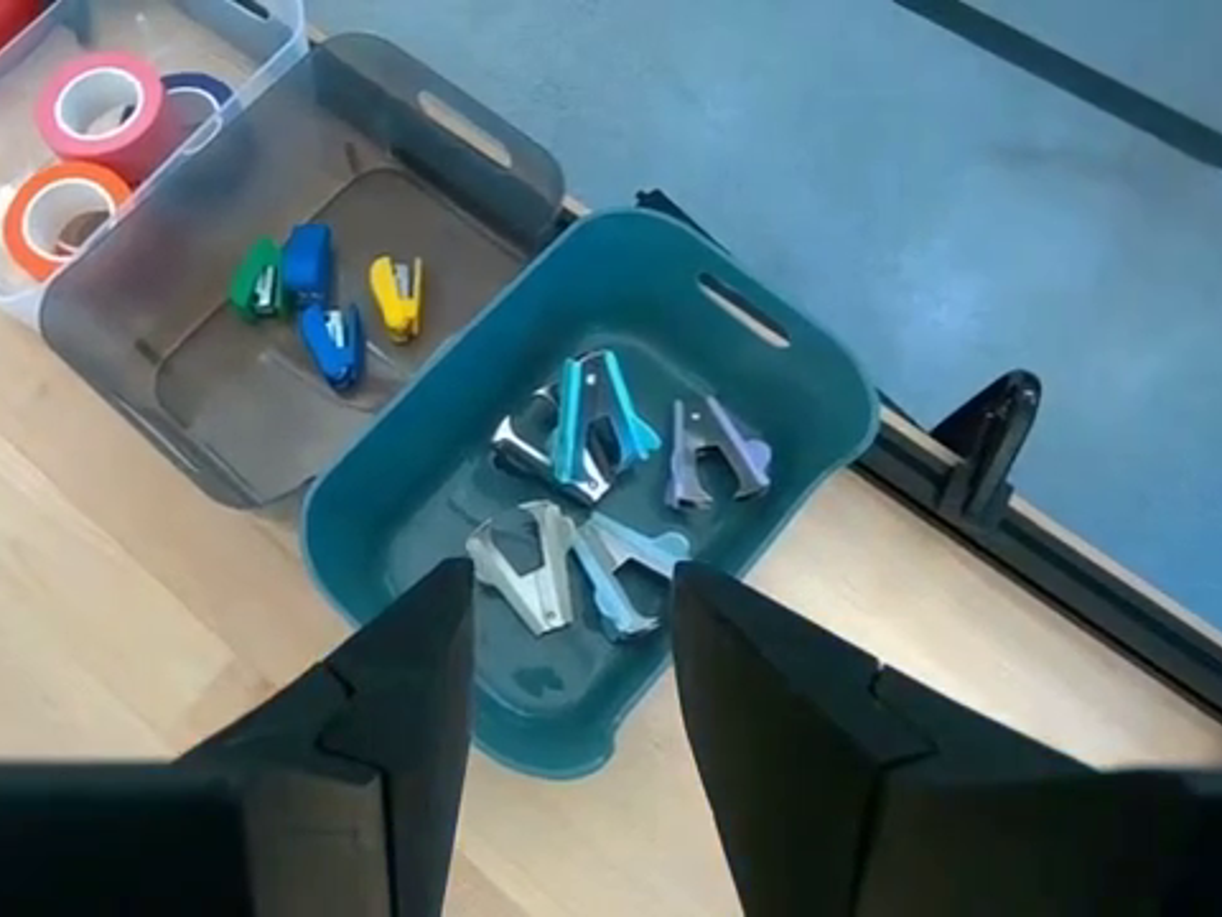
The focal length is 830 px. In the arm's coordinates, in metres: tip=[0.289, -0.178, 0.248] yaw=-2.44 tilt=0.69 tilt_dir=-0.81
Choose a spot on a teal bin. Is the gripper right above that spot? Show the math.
Teal bin: at (775, 345)
Spot straight below the gripper: (556, 696)
Offset right in the image ≈ 0.092 m
Offset up in the image ≈ 0.137 m
Image right, in the arm's axes = (cos(yaw), sin(yaw)) = (cos(-2.44), sin(-2.44)) = (-0.764, -0.645)
Image up, in the arm's axes = (-sin(yaw), cos(yaw)) = (0.645, -0.764)
Move = offset right * image right + offset up * image up = 0.092 * (-0.764, -0.645) + 0.137 * (0.645, -0.764) = (0.018, -0.164) m
Target = tip + move = (0.289, -0.178) + (0.018, -0.164) = (0.307, -0.342) m
Length of the move = sqrt(0.018^2 + (-0.164)^2) = 0.165 m
Lined up (within 0.02 m)? 0.165 >= 0.02, so no
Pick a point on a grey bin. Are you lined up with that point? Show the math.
Grey bin: at (164, 334)
Spot straight below the gripper: (556, 696)
Offset right in the image ≈ -0.189 m
Offset up in the image ≈ 0.170 m
Image right, in the arm's axes = (cos(yaw), sin(yaw)) = (cos(-2.44), sin(-2.44)) = (-0.764, -0.645)
Image up, in the arm's axes = (-sin(yaw), cos(yaw)) = (0.645, -0.764)
Move = offset right * image right + offset up * image up = -0.189 * (-0.764, -0.645) + 0.170 * (0.645, -0.764) = (0.254, -0.008) m
Target = tip + move = (0.289, -0.178) + (0.254, -0.008) = (0.543, -0.186) m
Length of the move = sqrt(0.254^2 + (-0.008)^2) = 0.254 m
Lined up (within 0.02 m)? 0.254 >= 0.02, so no
